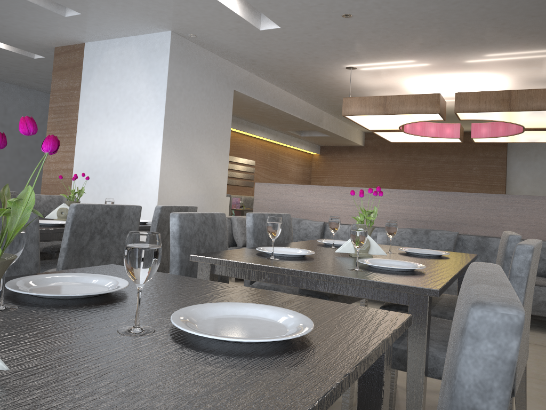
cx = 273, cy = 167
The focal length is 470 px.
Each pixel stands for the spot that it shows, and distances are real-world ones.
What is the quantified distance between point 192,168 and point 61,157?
1602 millimetres

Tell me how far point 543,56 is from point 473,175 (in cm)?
521

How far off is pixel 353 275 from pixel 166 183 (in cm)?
381

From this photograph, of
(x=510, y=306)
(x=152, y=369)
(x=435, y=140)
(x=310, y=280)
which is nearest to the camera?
(x=510, y=306)

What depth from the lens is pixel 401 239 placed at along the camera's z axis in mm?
4349

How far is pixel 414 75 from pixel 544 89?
157cm

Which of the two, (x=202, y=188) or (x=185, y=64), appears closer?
(x=185, y=64)

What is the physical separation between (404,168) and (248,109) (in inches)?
185

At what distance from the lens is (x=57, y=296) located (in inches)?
31.2

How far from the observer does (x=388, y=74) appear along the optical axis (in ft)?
19.7

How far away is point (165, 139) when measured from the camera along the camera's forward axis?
4854 millimetres

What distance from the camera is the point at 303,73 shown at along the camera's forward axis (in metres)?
6.20

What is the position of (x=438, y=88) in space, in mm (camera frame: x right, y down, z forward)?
(2301, -1096, 6553)

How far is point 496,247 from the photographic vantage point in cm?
409

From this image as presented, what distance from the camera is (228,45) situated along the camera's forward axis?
526 centimetres

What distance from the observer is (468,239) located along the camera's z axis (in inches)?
166

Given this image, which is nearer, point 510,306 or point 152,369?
point 510,306

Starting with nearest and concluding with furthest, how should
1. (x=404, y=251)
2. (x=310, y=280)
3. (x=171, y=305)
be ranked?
(x=171, y=305), (x=310, y=280), (x=404, y=251)

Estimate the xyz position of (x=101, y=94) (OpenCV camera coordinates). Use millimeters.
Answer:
(-1932, -826, 5297)

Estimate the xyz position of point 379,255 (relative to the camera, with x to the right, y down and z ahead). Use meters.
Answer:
(0.43, 0.35, 1.90)

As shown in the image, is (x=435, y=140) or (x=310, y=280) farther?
(x=435, y=140)

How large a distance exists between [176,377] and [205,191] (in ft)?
16.5

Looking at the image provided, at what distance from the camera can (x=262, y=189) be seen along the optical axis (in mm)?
5411
